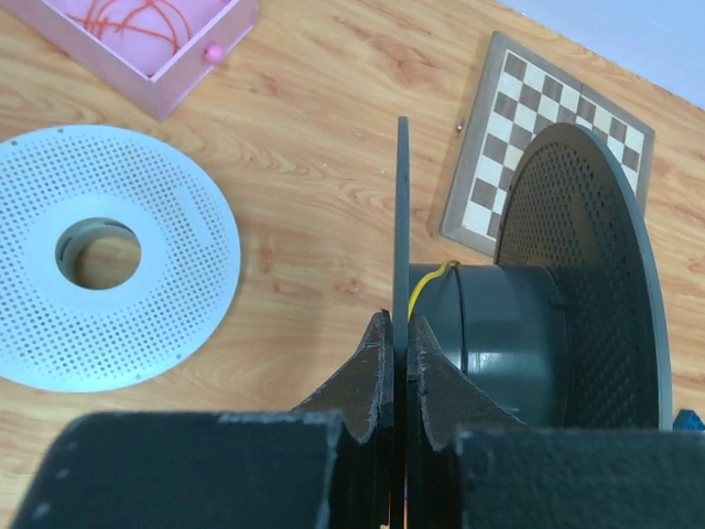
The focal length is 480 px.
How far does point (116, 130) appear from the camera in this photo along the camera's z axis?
1.276 feet

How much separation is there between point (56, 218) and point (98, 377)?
0.118 metres

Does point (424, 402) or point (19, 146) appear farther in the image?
point (19, 146)

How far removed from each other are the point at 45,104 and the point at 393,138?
0.326 metres

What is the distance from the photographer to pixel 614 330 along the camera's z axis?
12.5cm

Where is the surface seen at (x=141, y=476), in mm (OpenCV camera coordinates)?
(-14, 14, 33)

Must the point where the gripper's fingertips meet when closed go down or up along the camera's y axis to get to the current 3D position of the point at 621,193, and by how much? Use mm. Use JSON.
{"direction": "up", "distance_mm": 39}

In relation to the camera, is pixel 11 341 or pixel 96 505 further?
pixel 11 341

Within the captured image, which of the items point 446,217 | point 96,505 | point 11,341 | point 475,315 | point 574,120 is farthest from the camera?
point 574,120

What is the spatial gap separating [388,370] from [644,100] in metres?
0.784

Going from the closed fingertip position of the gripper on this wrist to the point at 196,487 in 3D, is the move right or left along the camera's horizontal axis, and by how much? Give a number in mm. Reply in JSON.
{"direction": "left", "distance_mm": 26}

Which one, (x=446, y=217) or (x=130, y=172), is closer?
(x=130, y=172)

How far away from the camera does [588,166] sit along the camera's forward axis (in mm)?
147

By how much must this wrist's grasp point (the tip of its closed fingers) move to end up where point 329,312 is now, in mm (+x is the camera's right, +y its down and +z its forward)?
(-37, 29, 333)

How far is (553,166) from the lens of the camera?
0.575 ft

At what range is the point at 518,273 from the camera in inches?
7.00

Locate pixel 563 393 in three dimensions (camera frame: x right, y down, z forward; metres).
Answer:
(0.071, 0.044, 0.152)

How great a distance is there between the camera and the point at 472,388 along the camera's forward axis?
3.47 inches

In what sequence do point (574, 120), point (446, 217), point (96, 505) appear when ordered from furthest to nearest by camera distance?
point (574, 120) → point (446, 217) → point (96, 505)

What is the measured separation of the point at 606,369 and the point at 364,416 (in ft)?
0.290

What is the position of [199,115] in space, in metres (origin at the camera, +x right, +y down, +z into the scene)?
(-0.146, -0.144, 0.479)

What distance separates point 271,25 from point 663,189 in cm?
58.7

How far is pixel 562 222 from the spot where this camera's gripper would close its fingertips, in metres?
0.071

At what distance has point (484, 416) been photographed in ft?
0.243

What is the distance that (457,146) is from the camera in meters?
0.560

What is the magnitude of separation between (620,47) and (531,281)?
2.166 feet

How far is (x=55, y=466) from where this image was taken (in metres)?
0.035
